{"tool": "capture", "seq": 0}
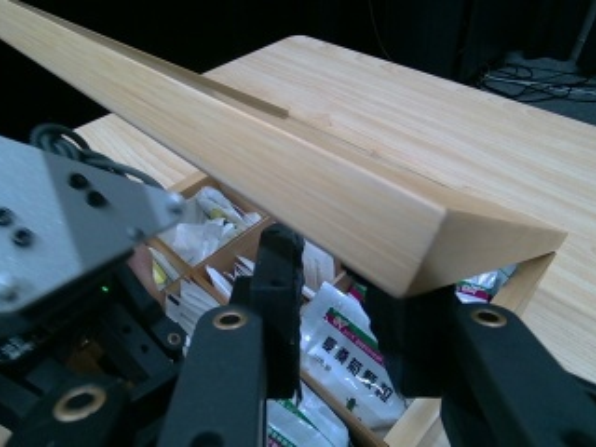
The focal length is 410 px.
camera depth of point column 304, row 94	54 centimeters
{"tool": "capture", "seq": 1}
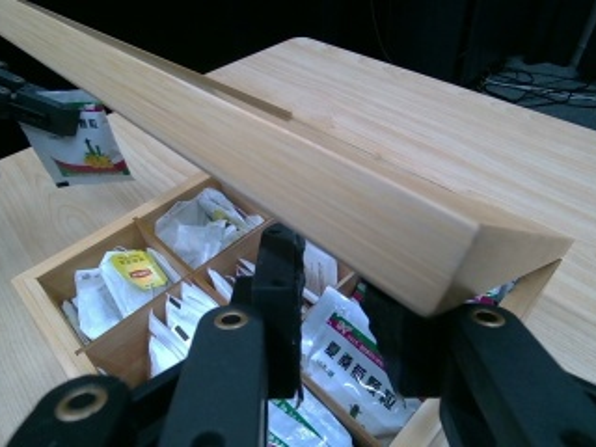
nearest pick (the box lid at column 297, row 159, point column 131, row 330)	the box lid at column 297, row 159
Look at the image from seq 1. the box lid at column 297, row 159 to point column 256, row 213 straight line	22 centimeters
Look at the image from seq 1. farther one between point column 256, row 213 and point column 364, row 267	point column 256, row 213
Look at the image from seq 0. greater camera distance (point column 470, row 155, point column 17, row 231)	point column 470, row 155
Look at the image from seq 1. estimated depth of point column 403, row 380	8 centimeters
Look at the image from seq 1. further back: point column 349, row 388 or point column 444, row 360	point column 349, row 388
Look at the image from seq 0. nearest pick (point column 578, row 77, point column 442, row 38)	point column 442, row 38
